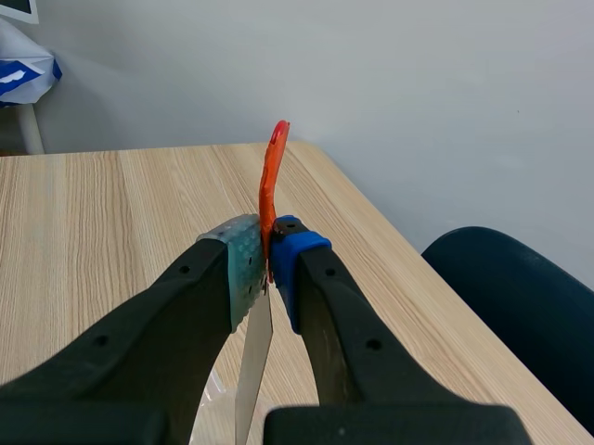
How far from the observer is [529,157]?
0.726 m

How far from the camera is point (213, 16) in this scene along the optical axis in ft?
2.203

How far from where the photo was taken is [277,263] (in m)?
0.116

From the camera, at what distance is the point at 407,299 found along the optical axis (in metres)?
0.491

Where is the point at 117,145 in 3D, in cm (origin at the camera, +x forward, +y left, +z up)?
(87.4, 44.9, 18.3)

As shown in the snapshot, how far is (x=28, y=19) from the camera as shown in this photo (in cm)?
60.5

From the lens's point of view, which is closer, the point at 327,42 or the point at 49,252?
the point at 49,252

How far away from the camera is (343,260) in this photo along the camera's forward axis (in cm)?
53.0

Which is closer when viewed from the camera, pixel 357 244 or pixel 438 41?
pixel 357 244

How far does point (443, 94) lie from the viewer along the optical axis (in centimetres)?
68.6

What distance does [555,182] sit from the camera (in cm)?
74.7

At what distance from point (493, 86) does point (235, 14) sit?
0.493 m

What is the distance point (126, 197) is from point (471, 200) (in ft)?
2.276

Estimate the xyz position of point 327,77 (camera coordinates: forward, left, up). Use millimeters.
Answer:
(706, -48, 279)

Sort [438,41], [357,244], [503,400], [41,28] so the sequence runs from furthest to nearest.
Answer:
[41,28] > [438,41] > [357,244] > [503,400]

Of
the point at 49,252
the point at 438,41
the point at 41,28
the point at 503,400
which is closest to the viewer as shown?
the point at 503,400

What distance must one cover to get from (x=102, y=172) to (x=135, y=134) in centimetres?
30.3

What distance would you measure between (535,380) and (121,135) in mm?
917

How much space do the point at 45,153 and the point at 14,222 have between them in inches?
22.31

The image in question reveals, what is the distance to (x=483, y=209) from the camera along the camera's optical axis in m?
0.814

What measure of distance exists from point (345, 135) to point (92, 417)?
30.04 inches

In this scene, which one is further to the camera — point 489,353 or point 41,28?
point 41,28

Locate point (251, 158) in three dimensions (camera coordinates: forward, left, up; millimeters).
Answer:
(700, 97, 120)
